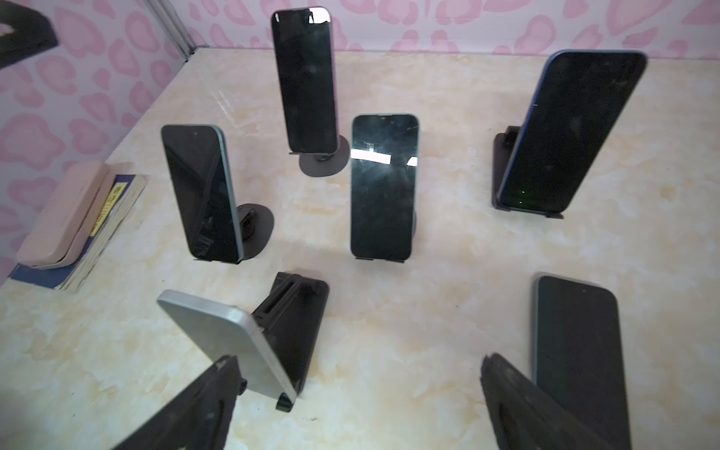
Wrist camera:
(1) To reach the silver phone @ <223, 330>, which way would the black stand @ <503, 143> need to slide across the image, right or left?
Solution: left
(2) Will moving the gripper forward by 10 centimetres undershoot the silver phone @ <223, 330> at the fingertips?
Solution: no
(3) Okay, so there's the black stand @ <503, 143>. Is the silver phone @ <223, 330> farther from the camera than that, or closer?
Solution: closer
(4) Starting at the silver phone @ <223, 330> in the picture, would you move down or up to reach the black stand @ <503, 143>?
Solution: up
